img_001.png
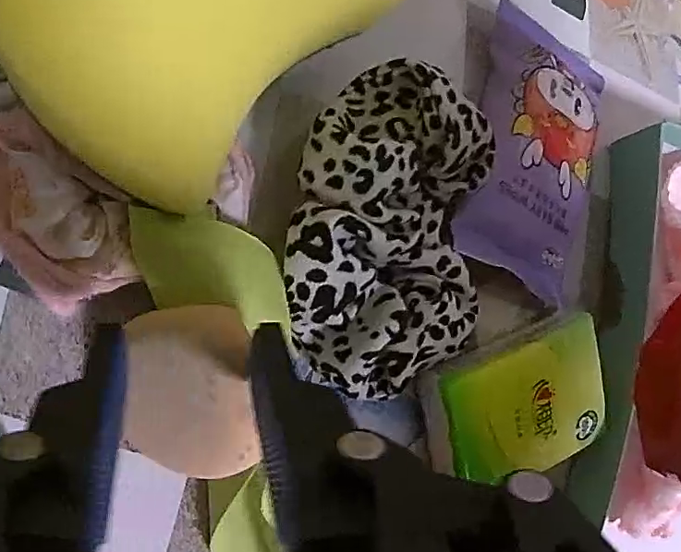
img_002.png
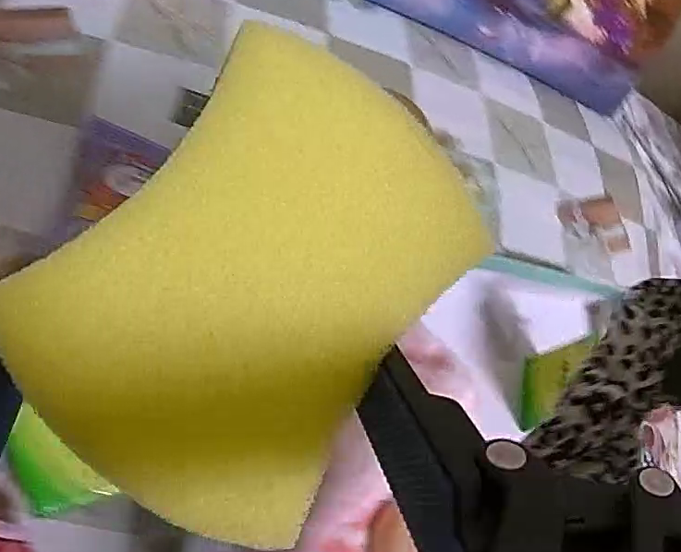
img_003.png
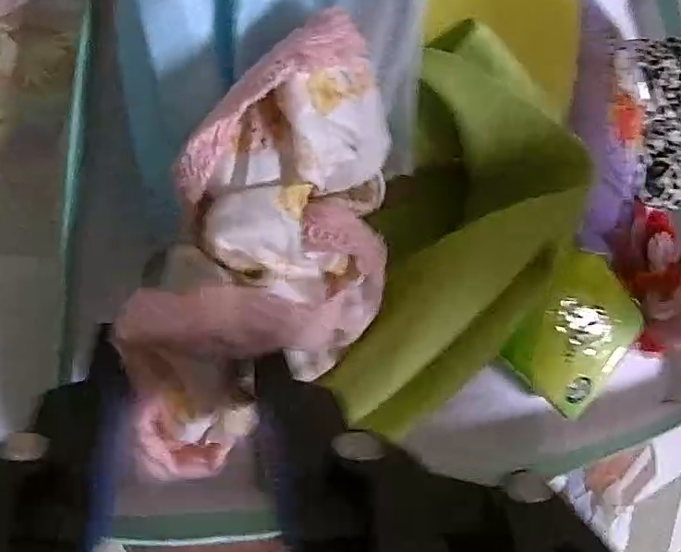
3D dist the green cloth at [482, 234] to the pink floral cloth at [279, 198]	0.05 metres
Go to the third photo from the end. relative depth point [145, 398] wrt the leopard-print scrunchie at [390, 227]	-0.02 metres
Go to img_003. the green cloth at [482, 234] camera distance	0.13 metres
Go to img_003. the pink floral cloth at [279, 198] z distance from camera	0.10 metres
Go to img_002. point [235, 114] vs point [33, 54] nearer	point [235, 114]
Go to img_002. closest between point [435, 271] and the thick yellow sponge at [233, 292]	the thick yellow sponge at [233, 292]
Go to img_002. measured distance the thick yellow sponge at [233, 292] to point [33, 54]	0.24 metres
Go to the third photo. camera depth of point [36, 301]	0.13 metres
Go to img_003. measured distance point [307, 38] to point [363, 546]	0.09 metres
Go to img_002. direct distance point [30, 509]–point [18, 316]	0.14 metres
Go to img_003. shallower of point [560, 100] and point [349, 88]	point [349, 88]
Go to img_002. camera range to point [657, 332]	0.18 metres
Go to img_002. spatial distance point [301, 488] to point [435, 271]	0.05 metres
